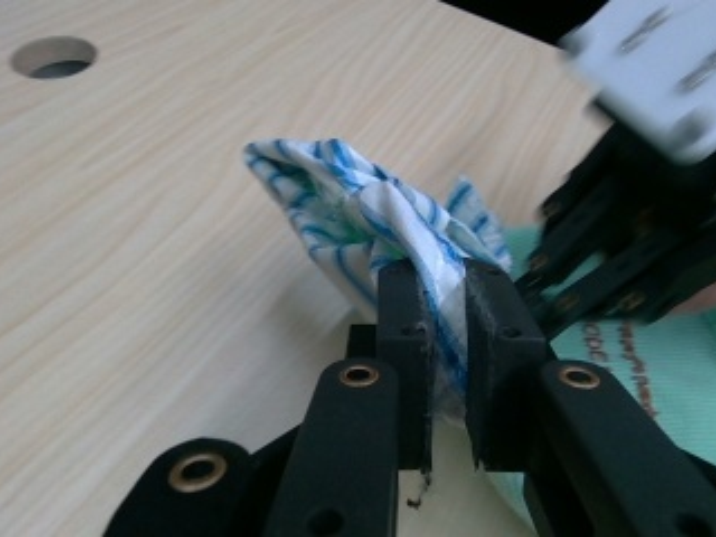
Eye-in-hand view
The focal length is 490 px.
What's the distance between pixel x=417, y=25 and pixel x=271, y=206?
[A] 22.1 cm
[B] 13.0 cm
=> [A]
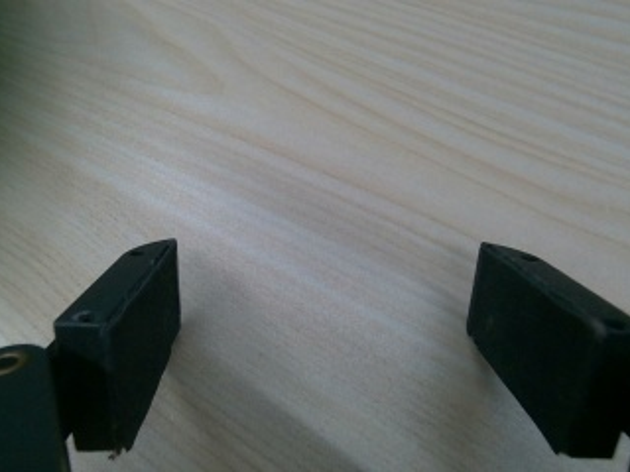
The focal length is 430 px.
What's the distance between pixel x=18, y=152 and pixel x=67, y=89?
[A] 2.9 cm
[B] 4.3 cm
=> [A]
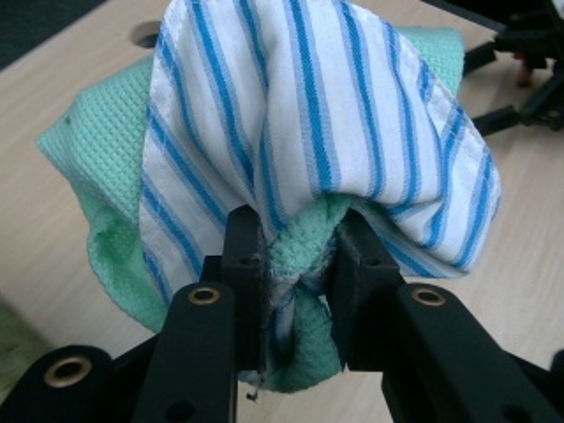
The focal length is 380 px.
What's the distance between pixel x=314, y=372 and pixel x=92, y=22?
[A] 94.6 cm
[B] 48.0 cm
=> [B]
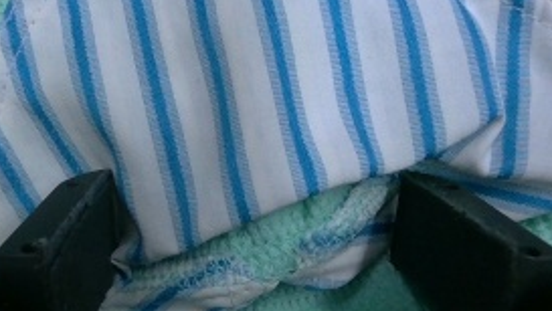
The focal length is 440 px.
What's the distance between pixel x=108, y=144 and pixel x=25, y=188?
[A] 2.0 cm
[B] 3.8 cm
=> [A]
